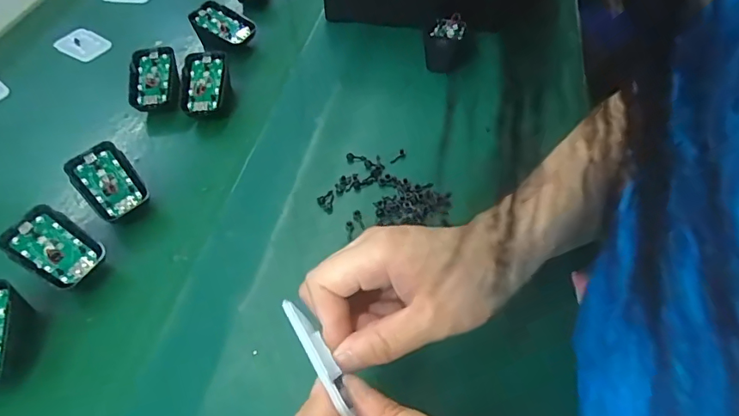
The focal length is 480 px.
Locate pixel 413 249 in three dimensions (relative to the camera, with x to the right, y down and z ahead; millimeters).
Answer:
(21, 20, 232)

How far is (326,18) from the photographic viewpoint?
55.2 cm

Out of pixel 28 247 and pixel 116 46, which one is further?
pixel 116 46

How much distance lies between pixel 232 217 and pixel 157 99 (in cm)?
16.5

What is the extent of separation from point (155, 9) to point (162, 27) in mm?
59

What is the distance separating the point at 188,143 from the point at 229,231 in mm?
125

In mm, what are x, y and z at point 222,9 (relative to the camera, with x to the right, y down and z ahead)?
(-169, -226, 529)

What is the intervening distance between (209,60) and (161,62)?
0.052 meters

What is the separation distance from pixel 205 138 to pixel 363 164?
159 millimetres

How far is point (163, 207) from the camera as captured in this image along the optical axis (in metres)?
0.401

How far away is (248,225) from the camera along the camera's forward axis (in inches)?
15.14

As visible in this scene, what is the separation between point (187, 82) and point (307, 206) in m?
0.185

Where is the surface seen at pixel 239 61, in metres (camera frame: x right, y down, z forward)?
(-0.146, -0.163, 0.519)

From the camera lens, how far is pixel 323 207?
1.285 feet

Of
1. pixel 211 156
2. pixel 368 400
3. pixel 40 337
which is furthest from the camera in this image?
pixel 211 156

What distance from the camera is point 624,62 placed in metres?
0.570

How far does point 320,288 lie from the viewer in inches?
9.12

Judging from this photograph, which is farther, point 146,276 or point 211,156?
point 211,156

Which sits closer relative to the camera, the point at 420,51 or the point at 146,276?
the point at 146,276

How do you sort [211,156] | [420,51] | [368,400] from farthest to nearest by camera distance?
[420,51] > [211,156] > [368,400]

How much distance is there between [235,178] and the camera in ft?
1.373

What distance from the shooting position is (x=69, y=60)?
0.541 meters

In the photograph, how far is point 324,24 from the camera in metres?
0.559
